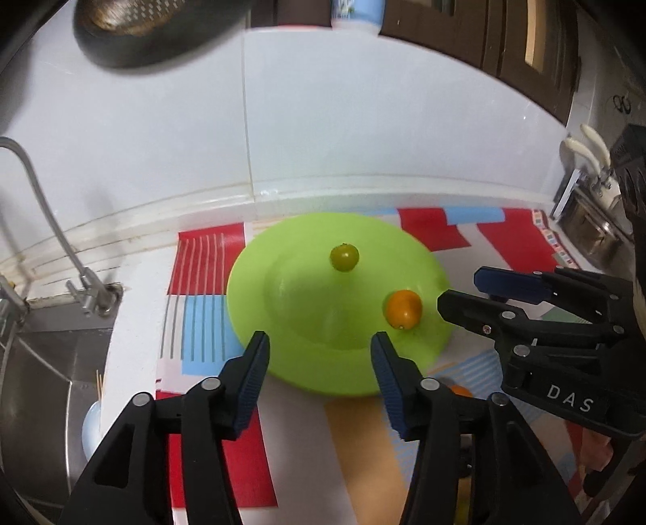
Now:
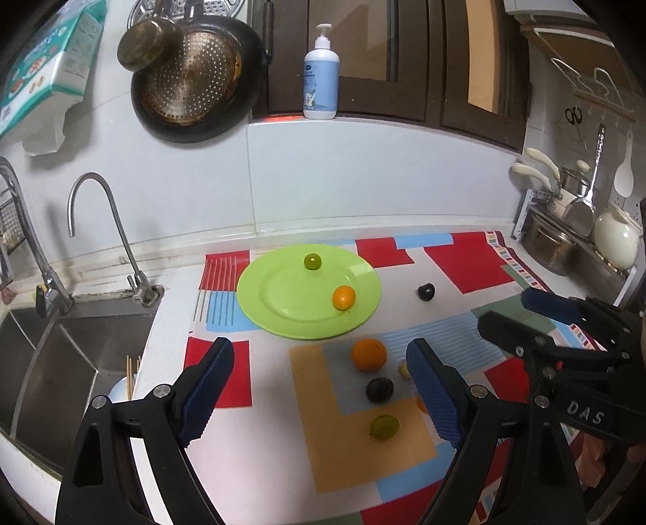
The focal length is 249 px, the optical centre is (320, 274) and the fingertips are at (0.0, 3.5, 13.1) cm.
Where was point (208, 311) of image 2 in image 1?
[183, 335]
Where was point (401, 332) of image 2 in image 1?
[475, 361]
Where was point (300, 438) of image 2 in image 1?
out of view
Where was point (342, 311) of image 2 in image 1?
[404, 333]
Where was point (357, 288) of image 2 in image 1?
[421, 293]
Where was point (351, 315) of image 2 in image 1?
[416, 336]
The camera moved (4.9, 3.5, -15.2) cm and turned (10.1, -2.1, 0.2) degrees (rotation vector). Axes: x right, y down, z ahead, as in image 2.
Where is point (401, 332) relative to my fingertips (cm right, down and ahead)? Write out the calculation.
Same point in image 1: (475, 361)
Lens distortion: too large to triangulate
Depth ≈ 32.7 cm
Right of the camera ≈ 11.3 cm
Down from the camera ≈ 8.1 cm
Offset = (right, down, depth) − fingertips = (11.3, 8.1, 32.7) − (0.0, 3.5, 13.1) = (11.3, 4.6, 19.6) cm
Between the fingers? no
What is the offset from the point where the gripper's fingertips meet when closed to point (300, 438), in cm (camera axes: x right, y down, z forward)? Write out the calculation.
Same point in image 1: out of view, so can't triangulate
Depth ≈ 21.2 cm
Right of the camera ≈ -2.0 cm
Down from the camera ≈ 16.7 cm
Offset = (right, down, depth) − fingertips = (-2.0, 16.7, 21.2) − (0.0, 3.5, 13.1) = (-2.0, 13.2, 8.1) cm
Between the fingers? no
